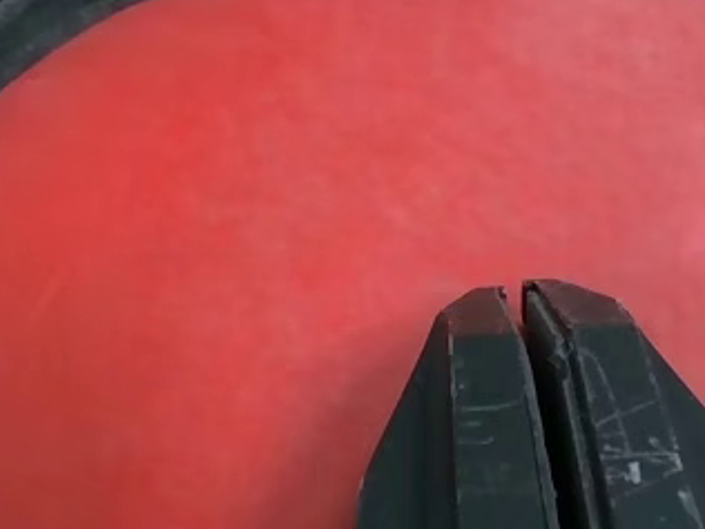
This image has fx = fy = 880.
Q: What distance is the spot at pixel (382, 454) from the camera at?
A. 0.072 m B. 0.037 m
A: A
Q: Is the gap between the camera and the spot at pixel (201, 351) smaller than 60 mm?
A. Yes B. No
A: B
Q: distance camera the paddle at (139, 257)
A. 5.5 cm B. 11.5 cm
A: B
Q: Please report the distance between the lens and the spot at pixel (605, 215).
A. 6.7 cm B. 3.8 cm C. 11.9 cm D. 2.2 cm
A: C
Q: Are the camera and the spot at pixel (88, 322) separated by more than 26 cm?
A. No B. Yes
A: A
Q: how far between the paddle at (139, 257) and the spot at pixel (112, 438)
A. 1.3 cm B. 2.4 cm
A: B
